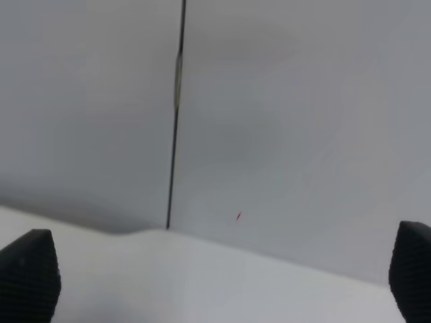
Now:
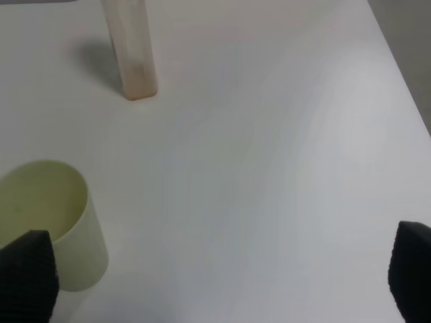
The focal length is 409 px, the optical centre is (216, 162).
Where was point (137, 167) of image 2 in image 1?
out of view
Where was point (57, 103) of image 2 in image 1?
out of view
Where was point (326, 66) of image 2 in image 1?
out of view
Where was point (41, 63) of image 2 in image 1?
out of view
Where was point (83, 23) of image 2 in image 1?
[113, 279]
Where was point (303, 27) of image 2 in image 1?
out of view
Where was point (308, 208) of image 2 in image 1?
out of view
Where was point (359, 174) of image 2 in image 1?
out of view
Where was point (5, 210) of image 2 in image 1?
out of view
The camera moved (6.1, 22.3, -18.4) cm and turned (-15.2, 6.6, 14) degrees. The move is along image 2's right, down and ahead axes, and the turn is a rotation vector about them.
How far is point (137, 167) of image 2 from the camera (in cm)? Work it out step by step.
In image 1: out of view, so can't triangulate
Estimated depth ~ 43.8 cm
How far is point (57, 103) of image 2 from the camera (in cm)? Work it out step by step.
In image 1: out of view, so can't triangulate
Estimated depth ~ 48.6 cm
